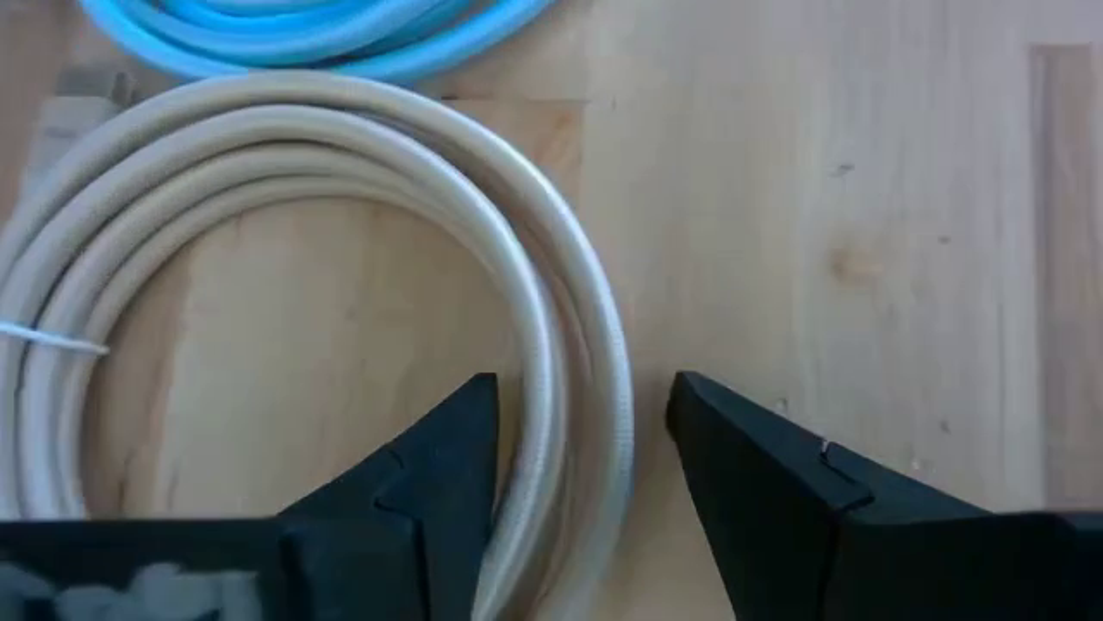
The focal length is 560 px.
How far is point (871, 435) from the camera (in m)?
0.100
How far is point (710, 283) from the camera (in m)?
0.108
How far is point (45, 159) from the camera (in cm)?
12.5
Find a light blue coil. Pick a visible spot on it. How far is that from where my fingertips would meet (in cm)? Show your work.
Where the fingertips would meet: at (604, 402), depth: about 10.9 cm
Light blue coil: at (381, 40), depth: about 11.9 cm
Ahead = object depth - fingertip depth = 11.9 - 10.9 = 1.0 cm
Right of the fingertips: about -4.6 cm
Down from the fingertips: about -7.5 cm
Total distance = sqrt(ahead^2 + right^2 + down^2) = sqrt(1.0^2 + (-4.6)^2 + (-7.5)^2) = 8.9 cm
